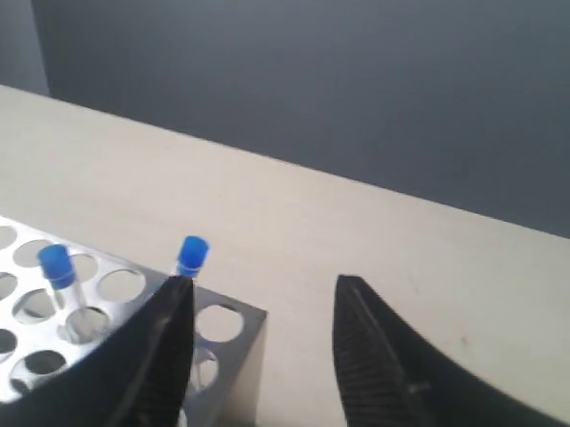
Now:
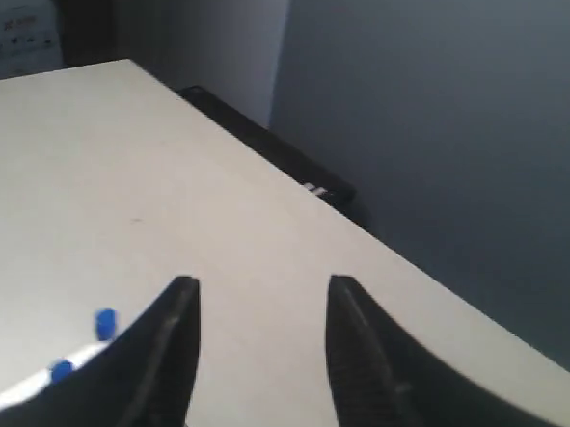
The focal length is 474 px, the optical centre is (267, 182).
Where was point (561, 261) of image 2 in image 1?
[315, 132]
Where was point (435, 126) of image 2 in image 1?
[198, 52]
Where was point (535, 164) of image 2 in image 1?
[276, 58]
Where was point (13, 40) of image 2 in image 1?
out of view
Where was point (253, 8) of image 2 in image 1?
out of view
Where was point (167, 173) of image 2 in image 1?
out of view
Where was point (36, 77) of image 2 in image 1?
out of view
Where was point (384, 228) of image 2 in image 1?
hidden
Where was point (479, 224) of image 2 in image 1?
[254, 125]
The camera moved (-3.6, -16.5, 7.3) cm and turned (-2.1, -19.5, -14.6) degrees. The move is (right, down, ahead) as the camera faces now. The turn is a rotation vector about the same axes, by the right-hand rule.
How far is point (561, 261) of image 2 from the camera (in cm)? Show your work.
In image 1: (315, 132)
Lens distortion: small
With the camera's turn undone = (315, 132) rotated by (2.1, 19.5, 14.6) degrees = (505, 146)
Shift in y = 146 - 261 = -115 px
Pixels from centre = 146 - 182 = -36 px
Depth = (focal length × move down - pixels from centre × move ahead) / shift = (474 × (-16.5) - (-36) × 7.3) / (-115) = (-7821 - (-262.8)) / (-115) = -7558.2 / (-115) = 65.7 cm
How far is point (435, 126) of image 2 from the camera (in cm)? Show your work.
In image 1: (198, 52)
Lens distortion: small
With the camera's turn undone = (198, 52) rotated by (2.1, 19.5, 14.6) degrees = (398, 38)
Shift in y = 38 - 126 = -88 px
Pixels from centre = 38 - 182 = -144 px
Depth = (focal length × move down - pixels from centre × move ahead) / shift = (474 × (-16.5) - (-144) × 7.3) / (-88) = (-7821 - (-1051.2)) / (-88) = -6769.8 / (-88) = 76.9 cm
